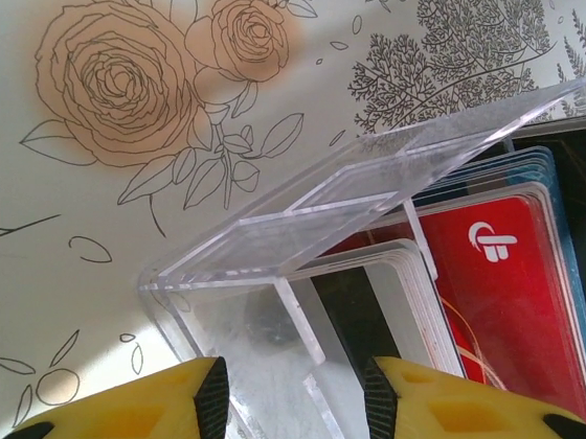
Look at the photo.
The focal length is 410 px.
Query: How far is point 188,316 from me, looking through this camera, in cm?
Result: 10.9
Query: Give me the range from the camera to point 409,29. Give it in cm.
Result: 16.3
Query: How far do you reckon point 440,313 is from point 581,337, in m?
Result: 0.033
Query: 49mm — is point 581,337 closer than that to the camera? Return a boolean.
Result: False
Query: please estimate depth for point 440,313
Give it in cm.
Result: 9.1
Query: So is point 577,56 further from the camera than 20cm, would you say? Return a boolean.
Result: True
